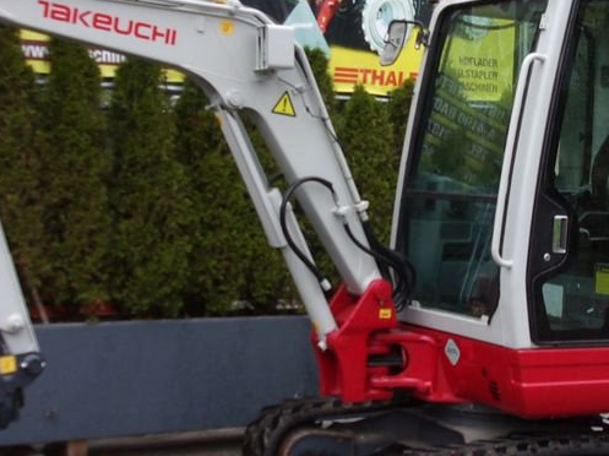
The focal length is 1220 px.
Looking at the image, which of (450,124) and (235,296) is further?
(235,296)

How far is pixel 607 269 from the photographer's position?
210 inches

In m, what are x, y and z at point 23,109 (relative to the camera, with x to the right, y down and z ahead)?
(-1.58, -0.67, 6.98)

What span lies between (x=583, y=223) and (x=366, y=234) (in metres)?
1.04

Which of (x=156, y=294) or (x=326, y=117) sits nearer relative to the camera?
(x=326, y=117)

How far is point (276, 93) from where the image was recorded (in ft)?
17.9

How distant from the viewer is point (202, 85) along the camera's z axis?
542cm

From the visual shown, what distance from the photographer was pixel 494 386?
17.6ft

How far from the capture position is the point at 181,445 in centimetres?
755

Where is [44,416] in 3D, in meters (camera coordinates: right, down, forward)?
(-1.42, 1.03, 6.86)

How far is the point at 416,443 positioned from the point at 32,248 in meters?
2.47

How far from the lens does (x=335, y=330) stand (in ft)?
18.7

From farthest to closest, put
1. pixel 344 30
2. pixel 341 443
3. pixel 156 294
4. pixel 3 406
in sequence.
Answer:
pixel 344 30, pixel 156 294, pixel 341 443, pixel 3 406

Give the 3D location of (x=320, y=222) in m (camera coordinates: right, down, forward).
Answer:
(0.08, -0.03, 5.65)

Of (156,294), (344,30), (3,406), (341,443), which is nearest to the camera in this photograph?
(3,406)

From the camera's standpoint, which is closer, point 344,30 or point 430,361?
point 430,361

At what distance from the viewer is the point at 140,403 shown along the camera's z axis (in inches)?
278

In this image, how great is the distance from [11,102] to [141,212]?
0.96 meters

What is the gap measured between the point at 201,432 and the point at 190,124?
1931mm

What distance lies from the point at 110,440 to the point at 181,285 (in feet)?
3.58

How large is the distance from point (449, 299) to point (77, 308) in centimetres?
252

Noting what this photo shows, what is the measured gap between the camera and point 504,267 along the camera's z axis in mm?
5176

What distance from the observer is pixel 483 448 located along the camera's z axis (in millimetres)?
5281
